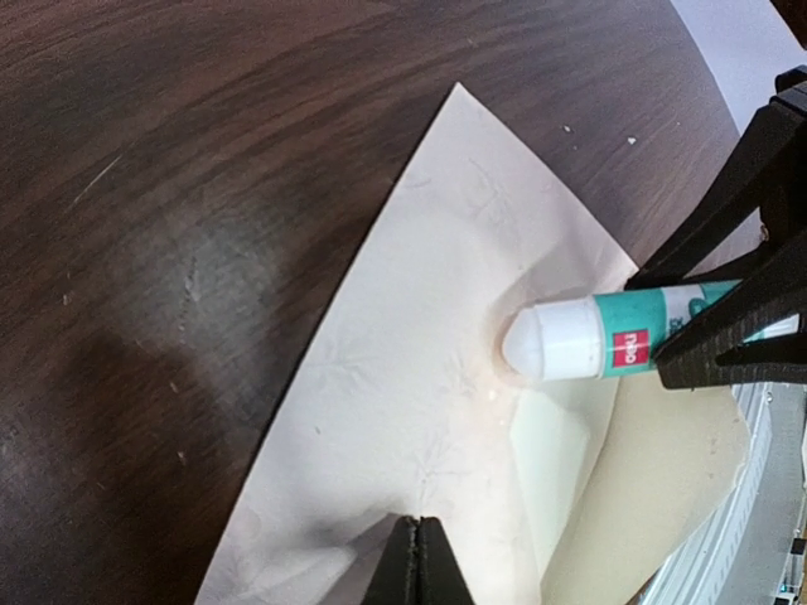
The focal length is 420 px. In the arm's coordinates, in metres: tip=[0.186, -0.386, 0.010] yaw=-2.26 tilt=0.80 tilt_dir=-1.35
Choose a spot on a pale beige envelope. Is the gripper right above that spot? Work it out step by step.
Pale beige envelope: pixel (405, 419)
Spot straight below the gripper: (410, 531)
Offset right in the picture ≈ -0.002 m
Offset up in the picture ≈ 0.029 m
Picture right, in the arm's axes = (cos(yaw), sin(yaw)) = (cos(-2.26), sin(-2.26)) = (-0.636, -0.772)
Picture up, in the arm's axes = (-sin(yaw), cos(yaw)) = (0.772, -0.636)
Move = offset right × picture right + offset up × picture up = -0.002 × (-0.636, -0.772) + 0.029 × (0.772, -0.636) = (0.024, -0.017) m
Target = tip + move = (0.186, -0.386) + (0.024, -0.017) = (0.210, -0.403) m
Distance to move = √(0.024² + (-0.017)²) = 0.029 m
Lined up (within 0.02 m)? 0.029 ≥ 0.02, so no
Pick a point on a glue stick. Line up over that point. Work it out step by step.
Glue stick: pixel (603, 334)
Spot straight below the gripper: (410, 531)
Offset right in the picture ≈ 0.039 m
Offset up in the picture ≈ 0.049 m
Picture right, in the arm's axes = (cos(yaw), sin(yaw)) = (cos(-2.26), sin(-2.26)) = (-0.636, -0.772)
Picture up, in the arm's axes = (-sin(yaw), cos(yaw)) = (0.772, -0.636)
Move = offset right × picture right + offset up × picture up = 0.039 × (-0.636, -0.772) + 0.049 × (0.772, -0.636) = (0.013, -0.061) m
Target = tip + move = (0.186, -0.386) + (0.013, -0.061) = (0.199, -0.447) m
Distance to move = √(0.013² + (-0.061)²) = 0.062 m
Lined up to begin with (within 0.02 m)? 0.062 ≥ 0.02, so no
